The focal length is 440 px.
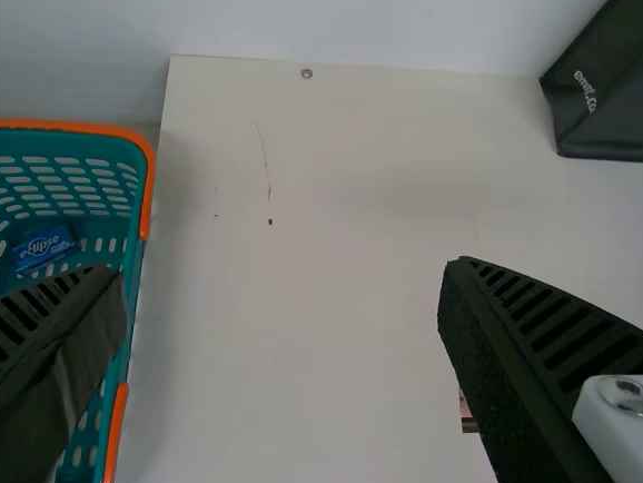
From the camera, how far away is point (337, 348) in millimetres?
429

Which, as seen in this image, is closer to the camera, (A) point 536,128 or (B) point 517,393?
(B) point 517,393

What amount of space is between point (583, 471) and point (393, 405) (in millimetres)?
377

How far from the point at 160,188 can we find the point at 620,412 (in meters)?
0.466

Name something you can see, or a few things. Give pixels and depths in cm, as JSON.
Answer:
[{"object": "small blue box", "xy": [45, 246], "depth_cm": 54.6}]

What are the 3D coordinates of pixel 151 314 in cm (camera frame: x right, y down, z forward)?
(-16.4, 7.0, 41.8)

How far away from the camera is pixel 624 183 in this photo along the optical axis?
56.6 cm

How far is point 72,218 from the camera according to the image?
57.0 centimetres

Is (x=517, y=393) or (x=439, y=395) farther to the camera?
(x=439, y=395)

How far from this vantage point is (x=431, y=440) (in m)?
0.408

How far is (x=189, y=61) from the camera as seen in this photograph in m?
0.535

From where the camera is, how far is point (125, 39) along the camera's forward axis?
19.92 inches

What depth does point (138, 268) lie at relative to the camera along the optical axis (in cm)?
41.0

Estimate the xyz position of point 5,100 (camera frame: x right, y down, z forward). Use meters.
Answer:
(-0.434, -0.193, 0.577)

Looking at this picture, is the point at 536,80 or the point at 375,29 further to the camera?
the point at 536,80

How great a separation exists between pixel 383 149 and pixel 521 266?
20.9cm

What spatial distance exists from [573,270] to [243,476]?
1.357 feet

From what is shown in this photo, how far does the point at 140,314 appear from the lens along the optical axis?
0.416m
